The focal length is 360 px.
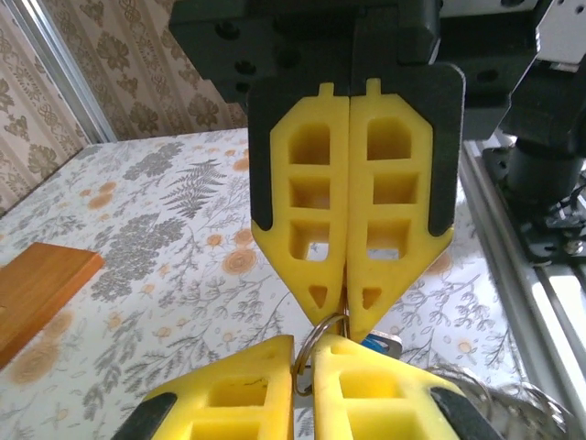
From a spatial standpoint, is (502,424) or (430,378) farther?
(502,424)

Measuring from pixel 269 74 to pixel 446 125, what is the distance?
2.21 inches

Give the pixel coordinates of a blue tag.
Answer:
(383, 345)

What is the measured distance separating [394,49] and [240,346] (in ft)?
0.946

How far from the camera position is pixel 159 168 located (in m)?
0.617

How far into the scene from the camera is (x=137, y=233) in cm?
48.0

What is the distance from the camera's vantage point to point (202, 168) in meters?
0.586

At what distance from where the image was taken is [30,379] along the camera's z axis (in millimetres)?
331

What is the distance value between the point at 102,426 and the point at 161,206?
0.997 feet

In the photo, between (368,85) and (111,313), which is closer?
(368,85)

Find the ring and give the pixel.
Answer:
(309,347)

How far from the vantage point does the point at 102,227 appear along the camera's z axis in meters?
0.505

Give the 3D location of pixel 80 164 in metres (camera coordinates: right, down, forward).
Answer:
(-0.421, -0.109, 0.689)

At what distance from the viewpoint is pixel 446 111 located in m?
0.082

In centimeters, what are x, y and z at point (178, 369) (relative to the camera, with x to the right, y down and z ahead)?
(-10.4, 13.1, 31.1)

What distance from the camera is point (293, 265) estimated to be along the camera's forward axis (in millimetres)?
93

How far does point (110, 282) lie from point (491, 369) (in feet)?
1.293

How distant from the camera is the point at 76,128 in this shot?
0.753 m

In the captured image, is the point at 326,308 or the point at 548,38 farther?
the point at 548,38
